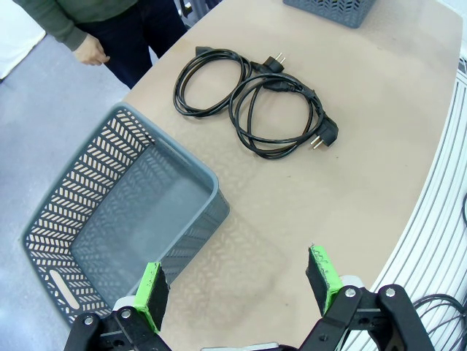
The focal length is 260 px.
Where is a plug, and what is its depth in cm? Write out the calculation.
Pixel: (326, 133)
Opposite edges: (316, 129), (336, 138)
Apparent size = sqrt((336 - 316)^2 + (138 - 129)^2) = 22 px
Physical size ≈ 3.4 cm
Depth = focal length * physical size / apparent size = 260 * 3.4 / 22 = 40.2 cm
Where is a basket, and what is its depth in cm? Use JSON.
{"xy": [133, 201], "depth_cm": 45.6}
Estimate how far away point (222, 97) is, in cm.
48.4
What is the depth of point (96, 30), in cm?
65.4
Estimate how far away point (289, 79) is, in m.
0.441
